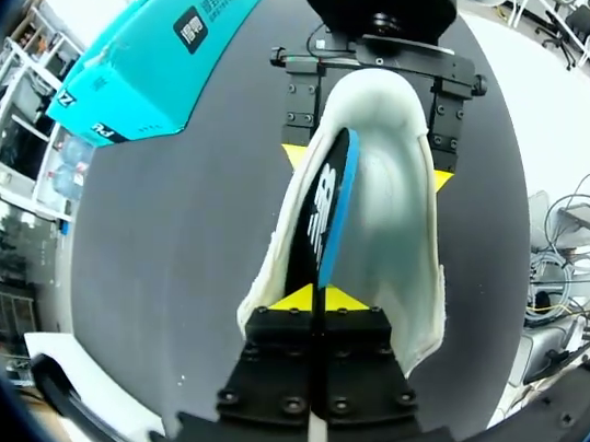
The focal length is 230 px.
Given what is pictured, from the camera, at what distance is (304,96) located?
5.51 inches

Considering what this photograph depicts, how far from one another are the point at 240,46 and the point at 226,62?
4.1 cm

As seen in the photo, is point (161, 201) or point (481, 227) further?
point (161, 201)

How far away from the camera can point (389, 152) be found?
0.122 metres

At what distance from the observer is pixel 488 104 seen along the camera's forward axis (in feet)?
0.565

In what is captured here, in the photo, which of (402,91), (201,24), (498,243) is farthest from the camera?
(201,24)

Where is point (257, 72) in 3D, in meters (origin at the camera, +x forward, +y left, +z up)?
(0.250, 0.052, 0.188)

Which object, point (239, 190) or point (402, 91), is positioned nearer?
point (402, 91)

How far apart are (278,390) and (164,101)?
28.5 centimetres

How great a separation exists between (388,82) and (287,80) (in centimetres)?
18.7

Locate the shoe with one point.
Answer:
(398, 220)

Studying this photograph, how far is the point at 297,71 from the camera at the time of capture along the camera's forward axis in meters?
0.132

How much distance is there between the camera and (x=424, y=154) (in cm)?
10.2

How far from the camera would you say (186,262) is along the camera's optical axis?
21.8 cm

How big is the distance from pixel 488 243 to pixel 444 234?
0.049m

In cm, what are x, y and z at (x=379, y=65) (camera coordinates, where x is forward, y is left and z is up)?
(10.8, -4.9, 9.3)

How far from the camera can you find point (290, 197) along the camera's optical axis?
0.121m

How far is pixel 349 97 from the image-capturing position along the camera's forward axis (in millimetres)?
96
